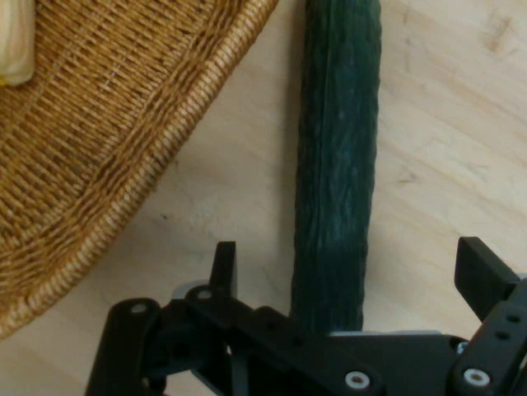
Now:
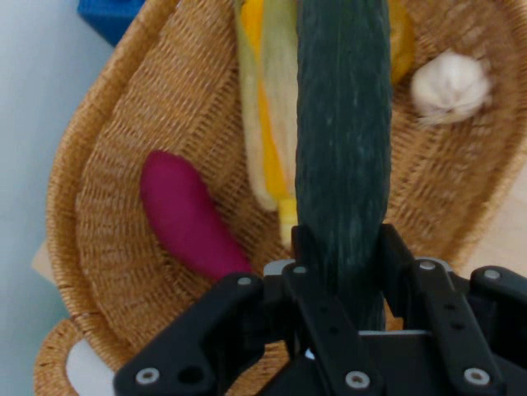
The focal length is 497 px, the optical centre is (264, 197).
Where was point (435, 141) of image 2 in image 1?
[201, 11]
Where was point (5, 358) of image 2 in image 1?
out of view
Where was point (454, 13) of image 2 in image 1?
out of view
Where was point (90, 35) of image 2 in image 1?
out of view
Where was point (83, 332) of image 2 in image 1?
out of view
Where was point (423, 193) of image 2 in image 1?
[180, 77]
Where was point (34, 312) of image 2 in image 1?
out of view
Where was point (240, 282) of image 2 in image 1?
on the gripper
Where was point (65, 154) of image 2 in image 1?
out of view
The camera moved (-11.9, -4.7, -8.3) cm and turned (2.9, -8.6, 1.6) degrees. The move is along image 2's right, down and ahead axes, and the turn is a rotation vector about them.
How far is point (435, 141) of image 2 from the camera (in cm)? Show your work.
Match in image 1: (201, 11)
Lens distortion: small
With the camera's turn undone = (201, 11) rotated by (-2.9, 8.6, -1.6) degrees = (272, 41)
Parallax in x = 272 − 435 = -163 px
Pixels from centre = 272 − 264 = 8 px
Depth = (focal length × move right − pixels from centre × move ahead) / parallax = (497 × (-11.9) − 8 × (-8.3)) / (-163) = (-5914.3 − (-66.4)) / (-163) = -5847.9 / (-163) = 35.9 cm
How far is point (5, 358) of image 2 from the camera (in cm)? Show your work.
Match in image 1: out of view, so can't triangulate
Estimated depth ≈ 50.9 cm
